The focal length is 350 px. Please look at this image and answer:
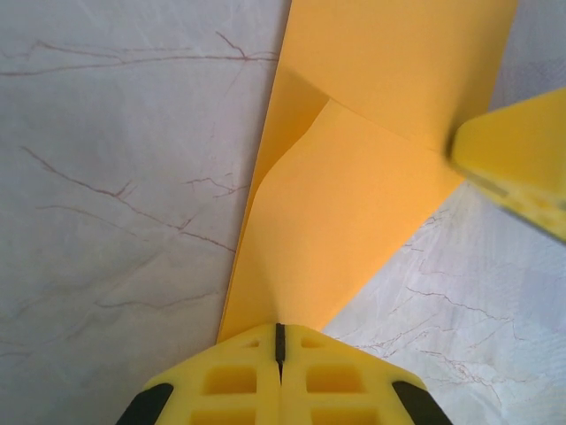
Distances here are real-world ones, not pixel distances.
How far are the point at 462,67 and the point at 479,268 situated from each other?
0.087 m

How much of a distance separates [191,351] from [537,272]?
200 mm

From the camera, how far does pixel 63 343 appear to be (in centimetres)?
6.6

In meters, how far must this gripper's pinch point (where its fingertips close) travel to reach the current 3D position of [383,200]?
0.052

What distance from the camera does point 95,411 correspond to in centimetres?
7.1

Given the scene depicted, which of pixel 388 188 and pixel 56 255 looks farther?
pixel 388 188

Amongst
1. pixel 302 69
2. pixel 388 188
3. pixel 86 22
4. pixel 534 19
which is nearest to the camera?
pixel 86 22

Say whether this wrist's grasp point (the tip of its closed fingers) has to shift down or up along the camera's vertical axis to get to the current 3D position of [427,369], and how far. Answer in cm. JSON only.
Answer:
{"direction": "down", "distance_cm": 3.0}

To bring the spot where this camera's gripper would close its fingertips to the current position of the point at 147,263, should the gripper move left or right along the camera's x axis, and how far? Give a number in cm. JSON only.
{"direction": "left", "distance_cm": 2.8}

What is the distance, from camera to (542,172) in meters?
0.095

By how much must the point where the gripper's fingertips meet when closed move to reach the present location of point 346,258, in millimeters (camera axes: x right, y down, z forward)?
(19, -22, 9)

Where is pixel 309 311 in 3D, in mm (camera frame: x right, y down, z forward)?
(9, 28, 98)

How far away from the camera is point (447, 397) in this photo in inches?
6.29

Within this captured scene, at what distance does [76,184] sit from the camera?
0.062 metres

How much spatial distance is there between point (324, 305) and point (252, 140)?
2.04 inches

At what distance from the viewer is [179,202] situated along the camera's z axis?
0.073m

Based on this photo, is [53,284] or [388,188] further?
[388,188]

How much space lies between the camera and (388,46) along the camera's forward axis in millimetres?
97

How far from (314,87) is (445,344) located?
12.6 cm

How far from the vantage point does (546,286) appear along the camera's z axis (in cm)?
20.5

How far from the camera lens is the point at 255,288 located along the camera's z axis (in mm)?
87

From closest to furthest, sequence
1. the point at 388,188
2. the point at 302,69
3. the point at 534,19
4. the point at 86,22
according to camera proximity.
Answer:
1. the point at 86,22
2. the point at 302,69
3. the point at 388,188
4. the point at 534,19

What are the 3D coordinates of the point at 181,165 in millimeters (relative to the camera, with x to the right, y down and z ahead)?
(-20, -10, 72)

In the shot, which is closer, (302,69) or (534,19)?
(302,69)

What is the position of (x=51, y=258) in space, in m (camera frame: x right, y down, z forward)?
(-0.041, 0.008, 0.062)

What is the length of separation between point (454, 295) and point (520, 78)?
0.095 m

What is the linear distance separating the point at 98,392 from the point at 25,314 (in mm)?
23
